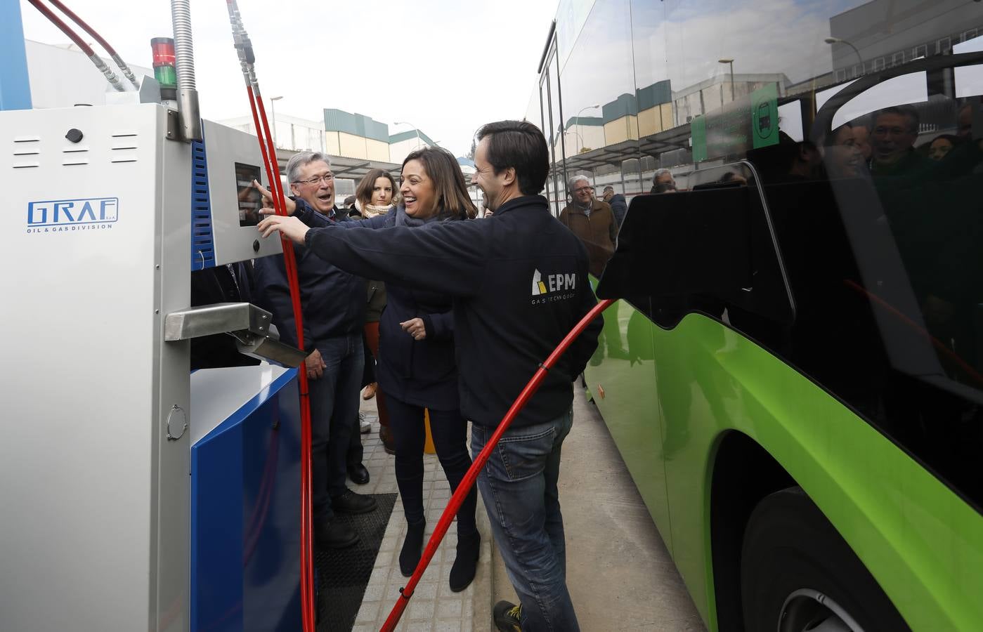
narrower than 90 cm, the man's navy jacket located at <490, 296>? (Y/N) Y
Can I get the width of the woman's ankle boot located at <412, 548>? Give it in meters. 0.082 m
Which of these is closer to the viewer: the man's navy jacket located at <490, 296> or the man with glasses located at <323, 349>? The man's navy jacket
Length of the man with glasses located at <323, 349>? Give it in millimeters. 1725 mm
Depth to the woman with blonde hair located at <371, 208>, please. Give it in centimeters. 459.4 cm
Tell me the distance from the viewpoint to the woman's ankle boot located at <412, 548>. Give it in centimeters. 322.5 cm
